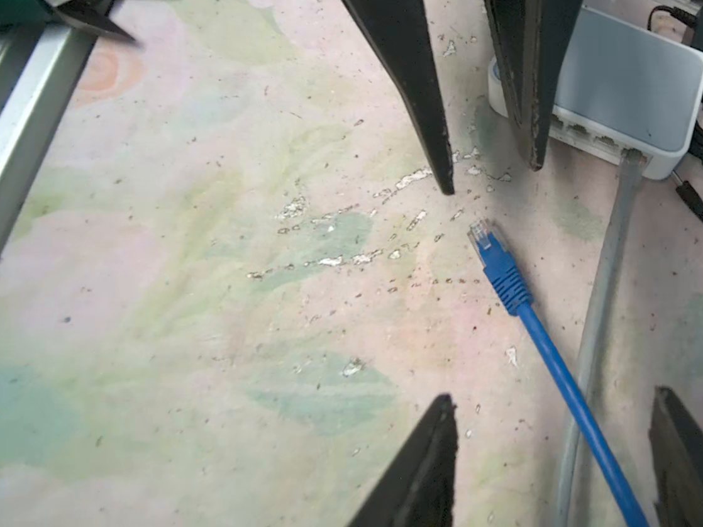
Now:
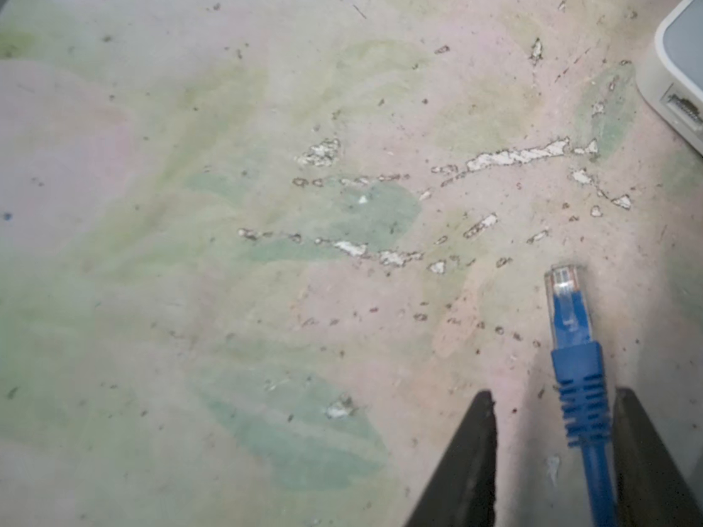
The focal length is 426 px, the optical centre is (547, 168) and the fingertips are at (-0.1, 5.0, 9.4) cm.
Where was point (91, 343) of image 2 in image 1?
[153, 385]
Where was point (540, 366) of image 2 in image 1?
[484, 294]
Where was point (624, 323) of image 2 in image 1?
[530, 249]
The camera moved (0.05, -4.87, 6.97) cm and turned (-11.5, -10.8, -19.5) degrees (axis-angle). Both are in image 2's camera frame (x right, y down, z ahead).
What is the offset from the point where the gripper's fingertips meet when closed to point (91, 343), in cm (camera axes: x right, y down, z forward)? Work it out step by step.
Match in image 1: (153, 385)
Lens distortion: small
With the camera's turn undone = (153, 385) rotated by (11.5, 10.8, 19.5) degrees = (267, 163)
Shift in y = 163 - 343 = -180 px
Pixels from centre = 163 - 168 = -5 px
Depth = (focal length · move down - pixels from centre · move ahead) / shift = (426 · (-4.87) - (-5) · 6.97) / (-180) = (-2074.62 - (-34.85)) / (-180) = -2039.77 / (-180) = 11.3 cm
Right of the camera ≈ -12.2 cm
Down from the camera ≈ 4.3 cm
Offset = (right, down, depth) - fingertips = (-12.2, 4.3, 11.3) - (-0.1, 5.0, 9.4) = (-12.1, -0.7, 1.9) cm
If I closed now, would that point be between the fingertips? no
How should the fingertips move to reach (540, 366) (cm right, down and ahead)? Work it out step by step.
Match in image 1: (484, 294)
Lens distortion: small
With the camera's turn undone = (484, 294) rotated by (11.5, 10.8, 19.5) degrees = (542, 192)
Shift in y = 192 - 366 = -174 px
Pixels from centre = 192 - 168 = 24 px
Depth = (focal length · move down - pixels from centre · move ahead) / shift = (426 · (-4.87) - 24 · 6.97) / (-174) = (-2074.62 - 167.28) / (-174) = -2241.9 / (-174) = 12.9 cm
Right of the camera ≈ -0.2 cm
Down from the camera ≈ 5.6 cm
Offset = (right, down, depth) - fingertips = (-0.2, 5.6, 12.9) - (-0.1, 5.0, 9.4) = (-0.1, 0.6, 3.5) cm
If I closed now, would that point be between the fingertips? no
